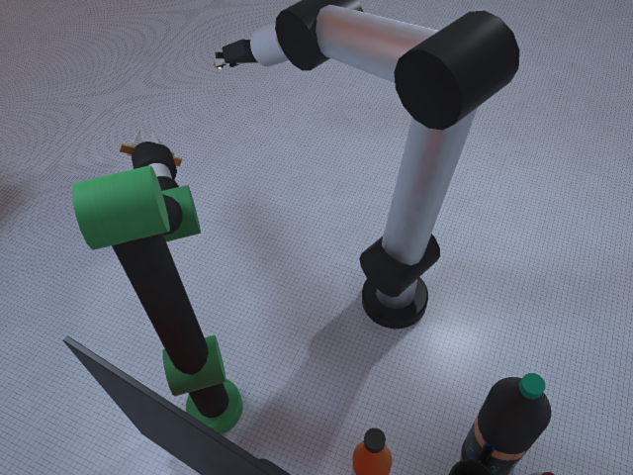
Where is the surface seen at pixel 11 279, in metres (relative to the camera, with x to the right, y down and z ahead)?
(-0.684, 0.094, 1.259)

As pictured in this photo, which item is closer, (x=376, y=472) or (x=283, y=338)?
(x=376, y=472)

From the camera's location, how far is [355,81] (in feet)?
5.397

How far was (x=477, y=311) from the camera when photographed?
1.162 m

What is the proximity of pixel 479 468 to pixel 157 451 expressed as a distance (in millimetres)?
557

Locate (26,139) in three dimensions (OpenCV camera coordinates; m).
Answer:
(-0.800, -0.271, 1.549)

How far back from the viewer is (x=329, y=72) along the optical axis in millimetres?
1676

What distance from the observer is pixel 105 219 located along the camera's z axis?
1.936 ft

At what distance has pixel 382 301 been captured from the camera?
44.68 inches

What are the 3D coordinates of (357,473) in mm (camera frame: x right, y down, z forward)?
(62, 358, 852)

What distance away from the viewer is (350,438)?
3.321 feet

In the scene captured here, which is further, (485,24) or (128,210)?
(485,24)

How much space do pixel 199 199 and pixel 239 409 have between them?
0.563 metres

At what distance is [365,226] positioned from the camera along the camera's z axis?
1.312 m

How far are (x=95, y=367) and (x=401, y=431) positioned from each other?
568 millimetres

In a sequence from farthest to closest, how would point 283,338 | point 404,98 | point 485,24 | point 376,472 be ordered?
point 283,338 → point 376,472 → point 404,98 → point 485,24

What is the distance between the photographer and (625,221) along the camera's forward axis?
1.289 m

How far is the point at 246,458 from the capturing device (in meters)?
0.585

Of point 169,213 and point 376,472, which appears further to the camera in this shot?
point 376,472

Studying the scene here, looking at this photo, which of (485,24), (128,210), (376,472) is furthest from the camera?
(376,472)

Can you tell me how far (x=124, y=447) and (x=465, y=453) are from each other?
60.6 cm

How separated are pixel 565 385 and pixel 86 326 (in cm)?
96.2

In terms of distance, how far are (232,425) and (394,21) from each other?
733 millimetres
